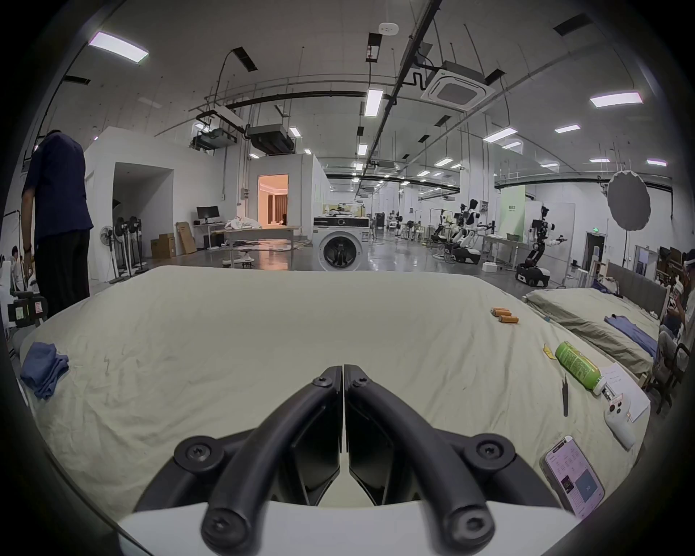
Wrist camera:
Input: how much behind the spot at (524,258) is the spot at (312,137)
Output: 326 centimetres farther.
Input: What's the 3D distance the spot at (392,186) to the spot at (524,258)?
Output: Straight line: 545 centimetres.
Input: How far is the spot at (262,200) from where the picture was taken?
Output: Looks like 699 centimetres.
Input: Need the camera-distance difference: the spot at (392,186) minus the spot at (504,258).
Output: 270 centimetres more distance.
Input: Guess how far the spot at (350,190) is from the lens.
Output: About 768 centimetres from the camera.
